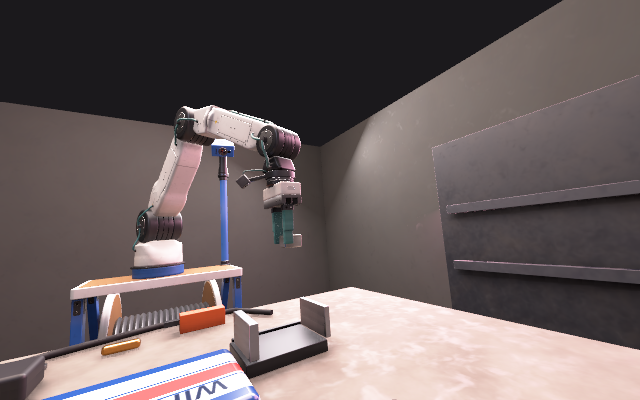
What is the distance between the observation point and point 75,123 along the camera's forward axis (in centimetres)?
170.0

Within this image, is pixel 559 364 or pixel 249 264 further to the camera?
pixel 249 264

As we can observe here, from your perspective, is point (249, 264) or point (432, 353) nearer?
point (432, 353)

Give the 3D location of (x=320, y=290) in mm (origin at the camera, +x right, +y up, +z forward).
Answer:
(5, -865, 2472)

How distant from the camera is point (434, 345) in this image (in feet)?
1.632

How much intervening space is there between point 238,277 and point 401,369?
31.33 inches

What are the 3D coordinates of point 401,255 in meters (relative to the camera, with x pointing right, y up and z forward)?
(0.566, -0.385, 1.796)

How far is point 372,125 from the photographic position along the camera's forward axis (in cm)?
205.4

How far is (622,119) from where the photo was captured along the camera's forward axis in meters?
0.793

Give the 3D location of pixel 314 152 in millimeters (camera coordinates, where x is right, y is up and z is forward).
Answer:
(-57, 490, 2667)

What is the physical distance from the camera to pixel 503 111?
4.173ft

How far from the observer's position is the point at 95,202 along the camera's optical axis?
169.5 centimetres

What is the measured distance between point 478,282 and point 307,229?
158.2 cm

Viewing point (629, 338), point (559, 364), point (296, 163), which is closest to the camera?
point (559, 364)

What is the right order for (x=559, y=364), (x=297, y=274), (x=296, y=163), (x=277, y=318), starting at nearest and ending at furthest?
(x=559, y=364) → (x=277, y=318) → (x=297, y=274) → (x=296, y=163)

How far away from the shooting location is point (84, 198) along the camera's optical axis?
166.9 cm

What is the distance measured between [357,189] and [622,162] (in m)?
1.534

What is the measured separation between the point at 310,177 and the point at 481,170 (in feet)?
5.479

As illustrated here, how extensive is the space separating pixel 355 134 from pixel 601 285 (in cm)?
174.0

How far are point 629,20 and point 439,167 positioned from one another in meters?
0.798

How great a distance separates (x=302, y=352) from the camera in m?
0.476

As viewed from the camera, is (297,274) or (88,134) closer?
(88,134)

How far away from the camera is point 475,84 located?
138.6 centimetres
